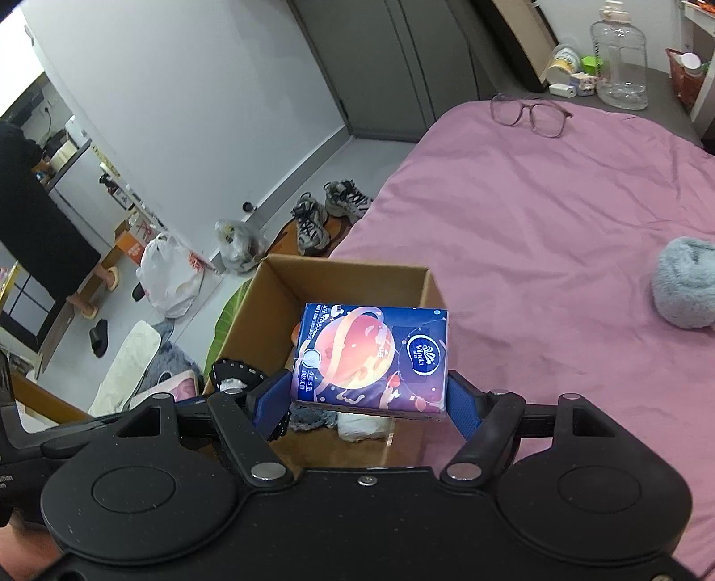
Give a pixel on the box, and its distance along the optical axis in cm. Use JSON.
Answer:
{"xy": [267, 308], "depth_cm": 29.8}

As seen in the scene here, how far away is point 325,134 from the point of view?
1.435m

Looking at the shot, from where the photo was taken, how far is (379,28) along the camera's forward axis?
93.6 centimetres

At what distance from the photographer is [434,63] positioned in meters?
0.962

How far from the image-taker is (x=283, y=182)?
4.398ft

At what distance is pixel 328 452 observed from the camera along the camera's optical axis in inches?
10.49

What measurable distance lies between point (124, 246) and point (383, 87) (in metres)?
1.415

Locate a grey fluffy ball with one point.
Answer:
[686,288]

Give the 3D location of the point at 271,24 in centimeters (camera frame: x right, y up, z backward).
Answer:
(-38.4, 109.8, -98.6)

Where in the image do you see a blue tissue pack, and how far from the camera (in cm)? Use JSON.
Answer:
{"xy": [370, 357], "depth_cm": 13.0}

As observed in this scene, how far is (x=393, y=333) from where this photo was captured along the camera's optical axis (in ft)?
0.438

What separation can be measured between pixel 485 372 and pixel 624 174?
0.317m

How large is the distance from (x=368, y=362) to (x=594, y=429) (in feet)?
0.281

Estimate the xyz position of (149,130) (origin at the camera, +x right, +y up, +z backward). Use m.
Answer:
(-0.733, 0.555, -0.853)

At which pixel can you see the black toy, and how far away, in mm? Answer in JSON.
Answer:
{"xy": [233, 373], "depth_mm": 206}

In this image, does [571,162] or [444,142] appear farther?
[444,142]

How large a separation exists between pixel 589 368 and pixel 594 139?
13.31 inches

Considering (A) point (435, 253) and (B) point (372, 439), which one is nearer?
(B) point (372, 439)

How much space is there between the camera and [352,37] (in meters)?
1.032

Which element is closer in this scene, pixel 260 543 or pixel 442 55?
pixel 260 543

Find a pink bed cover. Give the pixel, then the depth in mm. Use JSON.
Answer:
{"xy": [536, 223], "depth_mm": 326}

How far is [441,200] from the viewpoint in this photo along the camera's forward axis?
392 mm
